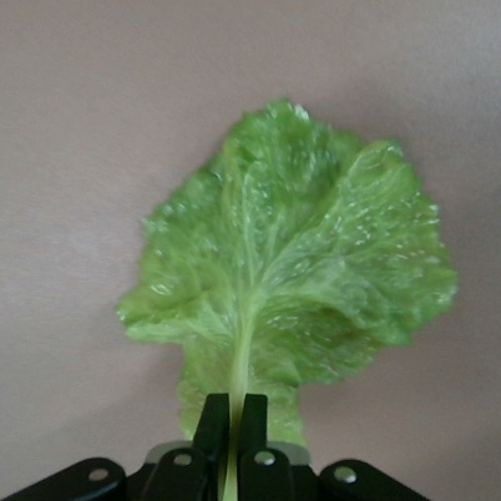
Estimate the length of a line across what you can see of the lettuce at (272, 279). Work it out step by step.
Real size ≈ 12.5 cm
Opposite edges: (184, 361), (403, 159)
Apparent size = √((403 − 184)² + (361 − 159)²) = 298 px
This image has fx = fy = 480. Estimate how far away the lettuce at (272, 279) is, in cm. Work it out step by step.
Depth = focal length × real size ÷ apparent size = 480 × 12.5 ÷ 298 = 20.1 cm
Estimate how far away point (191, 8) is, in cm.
19.8
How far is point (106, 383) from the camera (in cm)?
21.7
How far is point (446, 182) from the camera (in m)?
0.208
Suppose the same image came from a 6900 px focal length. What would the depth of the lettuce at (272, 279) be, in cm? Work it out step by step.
Depth = focal length × real size ÷ apparent size = 6900 × 12.5 ÷ 298 = 289.4 cm
